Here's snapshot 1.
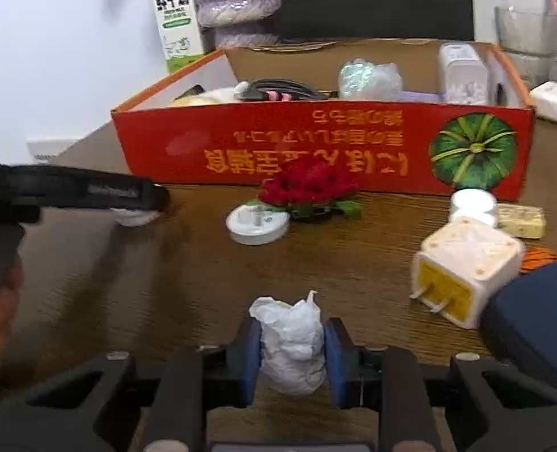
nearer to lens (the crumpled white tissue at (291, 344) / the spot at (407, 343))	The crumpled white tissue at (291, 344).
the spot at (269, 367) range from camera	121 mm.
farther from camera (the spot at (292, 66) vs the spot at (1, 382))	The spot at (292, 66).
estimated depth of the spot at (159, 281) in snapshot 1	251 mm.
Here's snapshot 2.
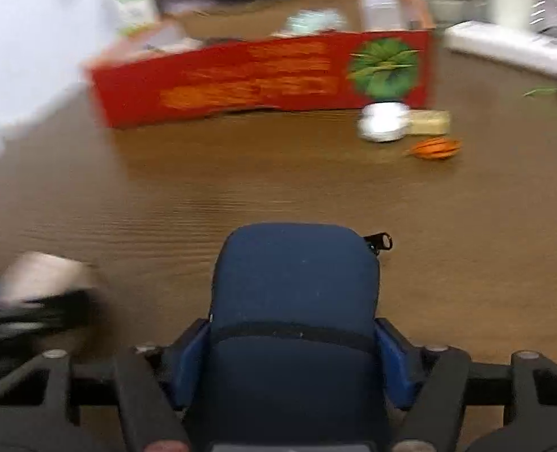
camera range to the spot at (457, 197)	219 mm.
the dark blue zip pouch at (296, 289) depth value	127 mm.
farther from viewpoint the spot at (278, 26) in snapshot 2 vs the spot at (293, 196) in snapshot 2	The spot at (278, 26) in snapshot 2.
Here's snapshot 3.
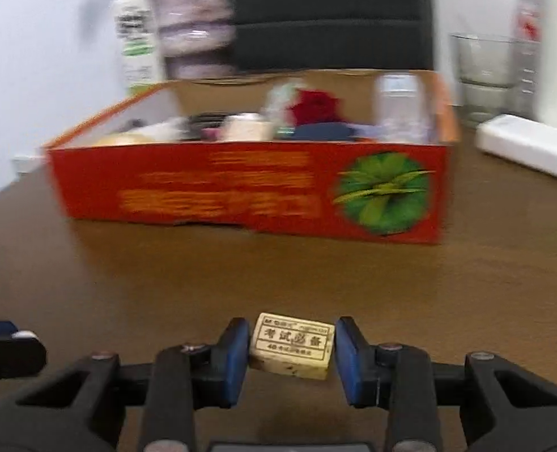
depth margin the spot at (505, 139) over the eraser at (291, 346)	225 mm.
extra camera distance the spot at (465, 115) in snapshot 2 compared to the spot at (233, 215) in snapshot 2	54 mm.
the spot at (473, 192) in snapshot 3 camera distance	314 mm.
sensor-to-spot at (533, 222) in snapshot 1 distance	222 mm.
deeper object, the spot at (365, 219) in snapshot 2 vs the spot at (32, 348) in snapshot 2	The spot at (365, 219) in snapshot 2.
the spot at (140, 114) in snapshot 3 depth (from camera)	446 mm.
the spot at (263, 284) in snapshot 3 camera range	249 mm.
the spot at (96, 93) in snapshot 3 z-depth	846 mm.
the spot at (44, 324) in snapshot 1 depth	230 mm.
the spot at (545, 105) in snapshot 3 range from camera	361 mm.
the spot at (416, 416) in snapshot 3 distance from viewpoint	66 mm.
